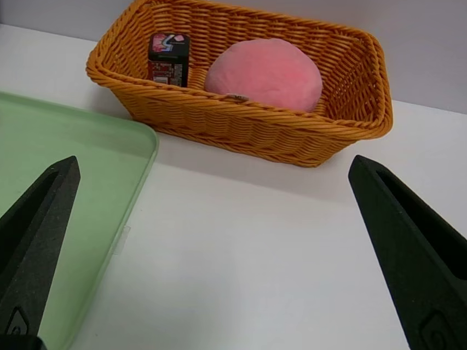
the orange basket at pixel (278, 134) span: 288 millimetres
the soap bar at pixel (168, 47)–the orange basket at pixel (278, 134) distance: 137 millimetres
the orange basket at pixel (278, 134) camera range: 343 millimetres
